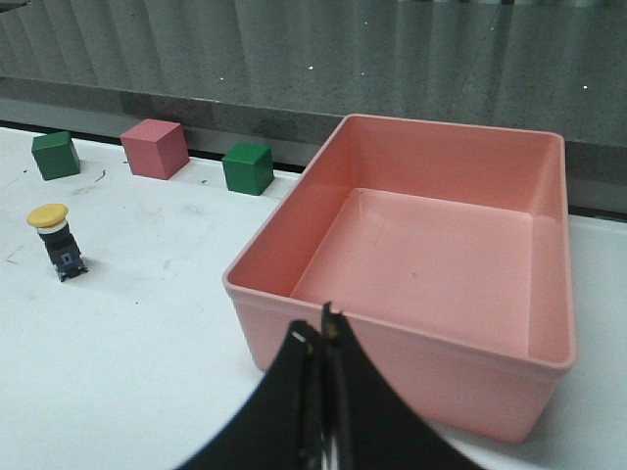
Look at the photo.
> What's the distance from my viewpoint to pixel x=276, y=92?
It's 0.671 m away.
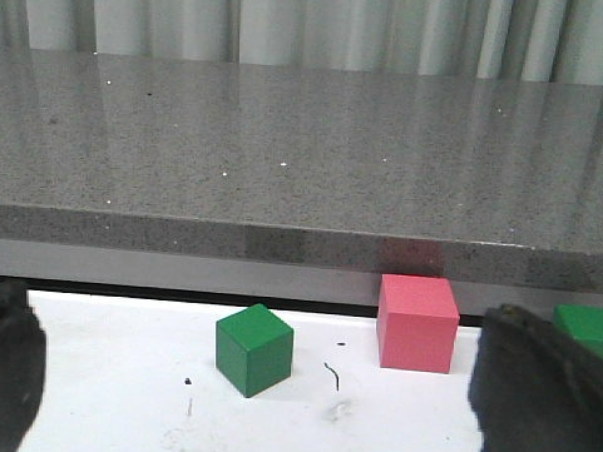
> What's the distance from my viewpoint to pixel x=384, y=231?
It's 0.580 m away.
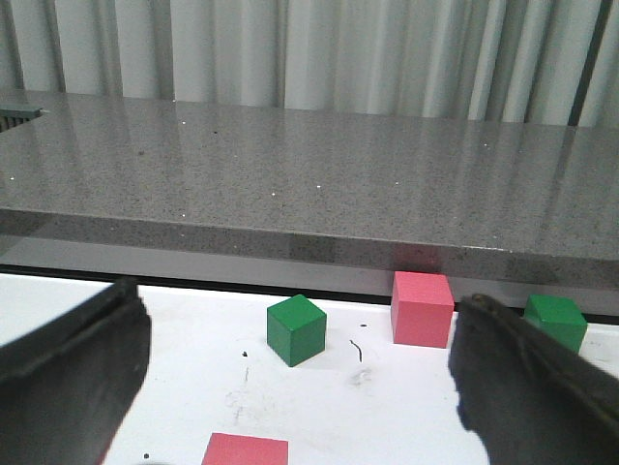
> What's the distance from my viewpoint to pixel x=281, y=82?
It's 1.164 m away.
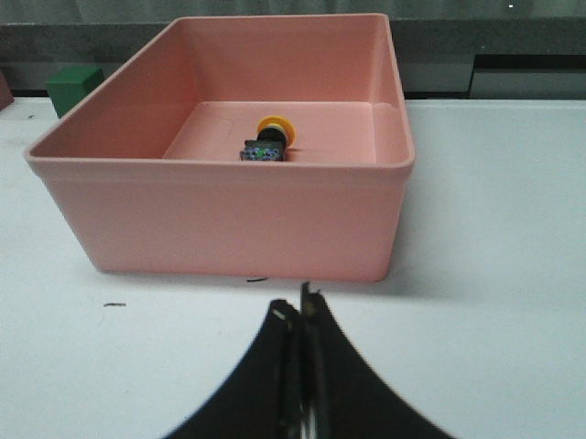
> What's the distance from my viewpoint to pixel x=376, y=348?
It's 0.277 m away.
